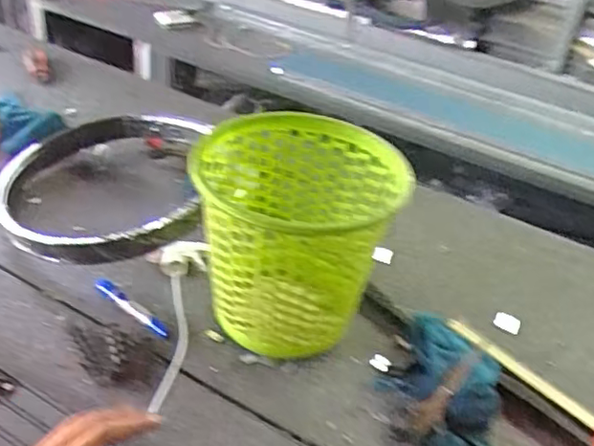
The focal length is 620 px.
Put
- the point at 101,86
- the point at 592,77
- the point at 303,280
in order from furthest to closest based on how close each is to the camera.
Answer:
the point at 592,77, the point at 101,86, the point at 303,280

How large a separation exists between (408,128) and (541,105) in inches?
16.53

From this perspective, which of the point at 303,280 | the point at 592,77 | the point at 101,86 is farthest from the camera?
the point at 592,77

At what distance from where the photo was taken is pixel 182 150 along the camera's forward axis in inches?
39.75

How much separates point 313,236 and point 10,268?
0.461 meters

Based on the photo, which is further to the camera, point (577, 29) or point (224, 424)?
point (577, 29)

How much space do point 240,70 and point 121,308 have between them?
3.029 ft

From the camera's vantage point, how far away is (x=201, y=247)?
87.7 centimetres

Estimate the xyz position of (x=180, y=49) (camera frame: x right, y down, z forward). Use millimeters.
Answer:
(-310, -461, 1635)

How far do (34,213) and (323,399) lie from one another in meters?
0.509

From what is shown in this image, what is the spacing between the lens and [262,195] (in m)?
0.821

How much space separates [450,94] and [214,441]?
1.286 metres

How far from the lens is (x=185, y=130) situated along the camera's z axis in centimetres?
97.1

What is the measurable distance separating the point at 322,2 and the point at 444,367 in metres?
1.079

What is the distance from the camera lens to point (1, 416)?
2.154 feet

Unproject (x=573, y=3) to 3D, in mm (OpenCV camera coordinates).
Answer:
(685, -544, 1528)

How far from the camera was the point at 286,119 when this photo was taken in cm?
75.7

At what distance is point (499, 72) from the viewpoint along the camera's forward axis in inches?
65.09

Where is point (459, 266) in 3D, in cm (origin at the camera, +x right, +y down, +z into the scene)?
(25.7, 6.9, 97.4)

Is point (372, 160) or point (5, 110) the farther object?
point (5, 110)

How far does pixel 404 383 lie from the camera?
756 millimetres

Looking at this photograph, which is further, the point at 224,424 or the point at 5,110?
the point at 5,110

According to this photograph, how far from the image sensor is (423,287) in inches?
37.13
